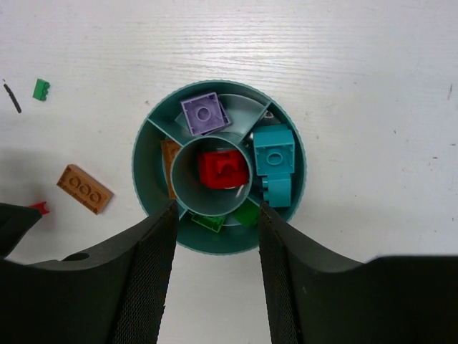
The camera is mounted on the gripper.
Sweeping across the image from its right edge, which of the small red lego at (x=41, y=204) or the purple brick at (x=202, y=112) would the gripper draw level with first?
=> the purple brick
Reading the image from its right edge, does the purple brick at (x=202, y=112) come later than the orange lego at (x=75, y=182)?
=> no
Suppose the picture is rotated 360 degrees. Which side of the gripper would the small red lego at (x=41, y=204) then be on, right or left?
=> left
